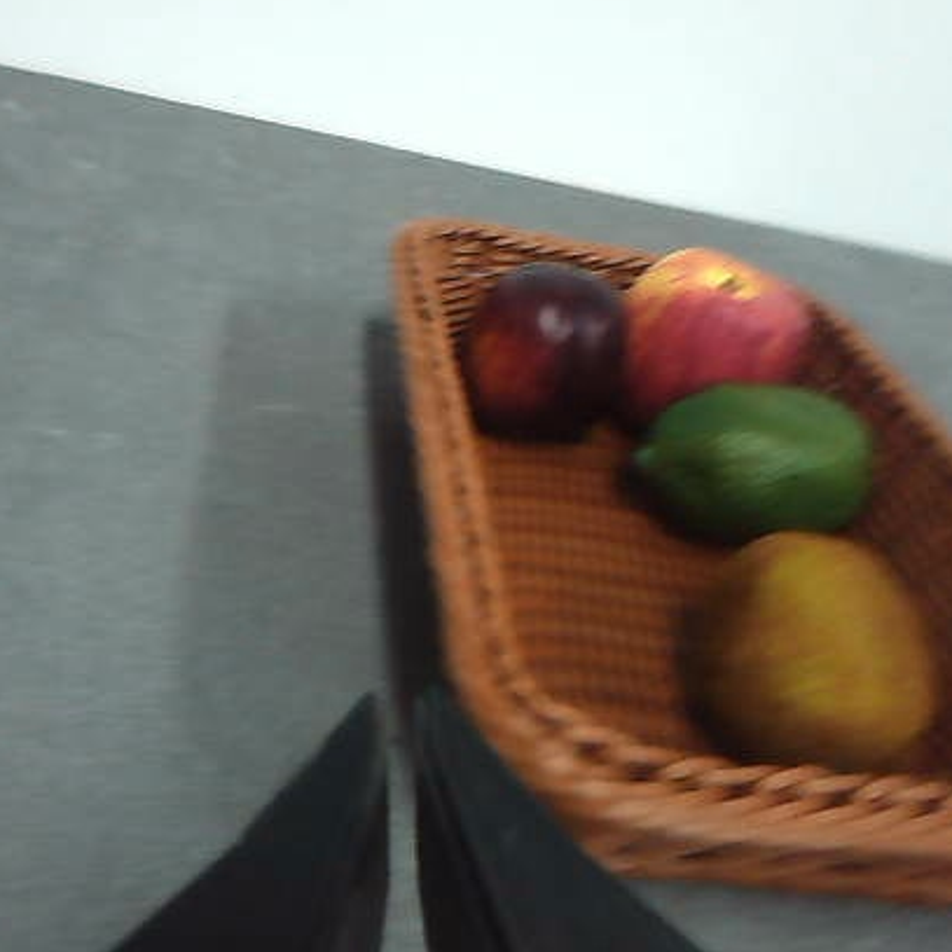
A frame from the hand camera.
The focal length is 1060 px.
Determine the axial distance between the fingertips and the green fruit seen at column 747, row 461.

0.223 m in the pointing direction.

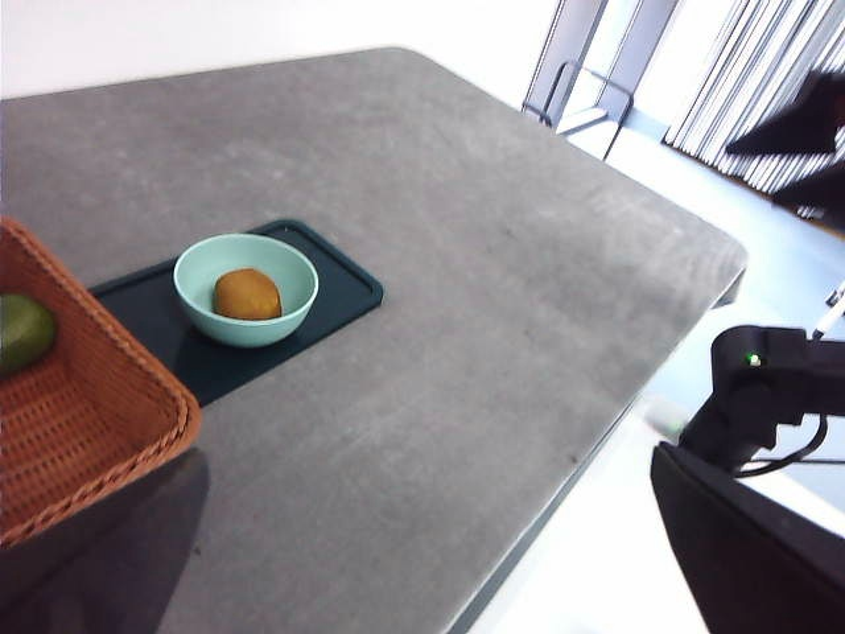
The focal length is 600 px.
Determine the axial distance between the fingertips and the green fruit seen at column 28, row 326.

0.299 m in the pointing direction.

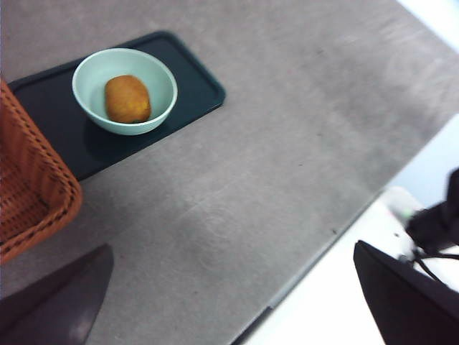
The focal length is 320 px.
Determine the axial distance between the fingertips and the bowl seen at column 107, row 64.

0.346 m in the pointing direction.

